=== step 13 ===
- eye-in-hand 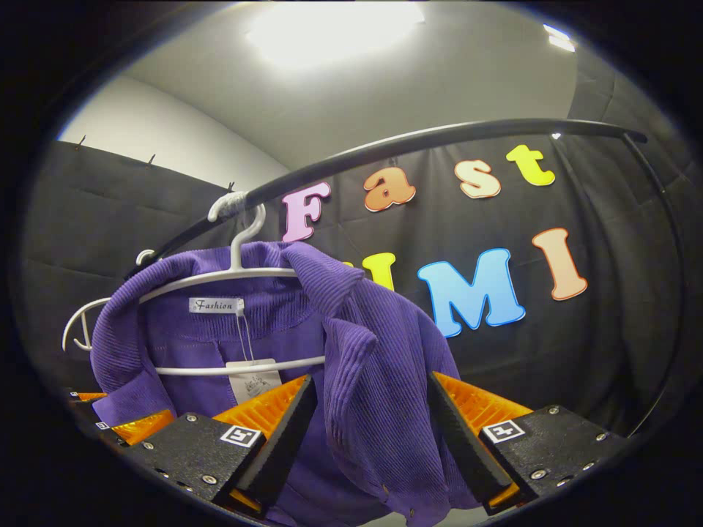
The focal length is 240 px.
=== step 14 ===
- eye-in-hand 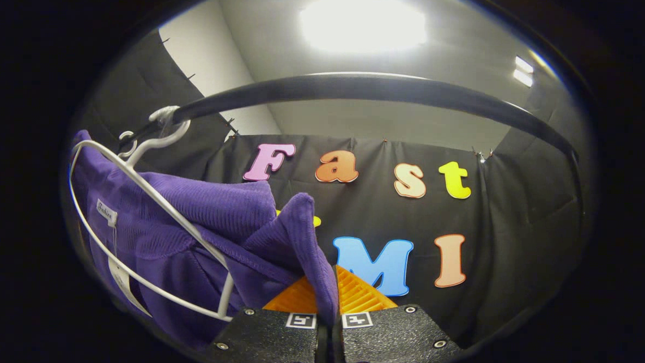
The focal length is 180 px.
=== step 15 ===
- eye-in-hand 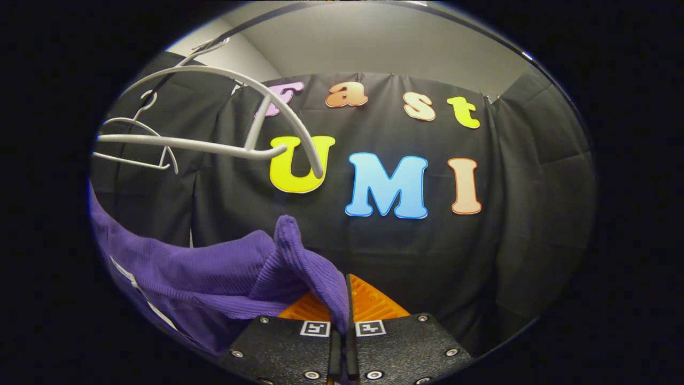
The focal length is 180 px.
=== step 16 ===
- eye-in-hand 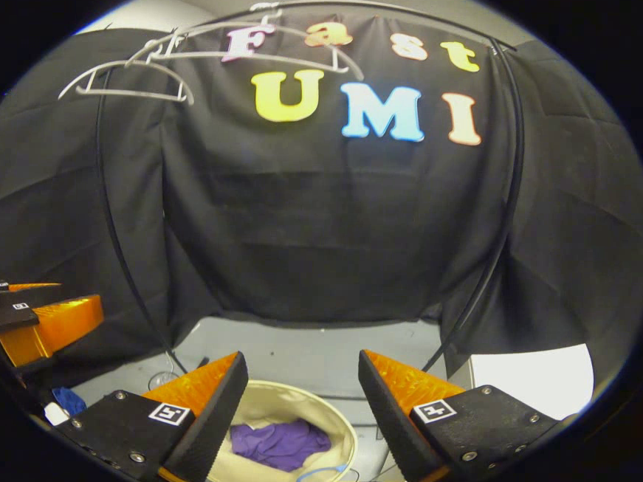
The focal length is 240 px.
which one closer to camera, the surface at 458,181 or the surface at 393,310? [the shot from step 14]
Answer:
the surface at 393,310
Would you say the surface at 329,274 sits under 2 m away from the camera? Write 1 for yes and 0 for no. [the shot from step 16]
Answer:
1
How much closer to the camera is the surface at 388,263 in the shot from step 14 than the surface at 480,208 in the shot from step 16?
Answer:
0.372 m
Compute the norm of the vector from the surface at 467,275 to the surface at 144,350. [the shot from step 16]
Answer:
1.905 m
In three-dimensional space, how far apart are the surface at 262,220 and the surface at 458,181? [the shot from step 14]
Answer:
1.015 m
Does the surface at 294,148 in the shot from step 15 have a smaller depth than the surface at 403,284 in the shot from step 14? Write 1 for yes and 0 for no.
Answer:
0
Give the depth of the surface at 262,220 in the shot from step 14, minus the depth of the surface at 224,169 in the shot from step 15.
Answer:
-0.641 m
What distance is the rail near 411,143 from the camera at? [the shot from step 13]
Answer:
0.151 m
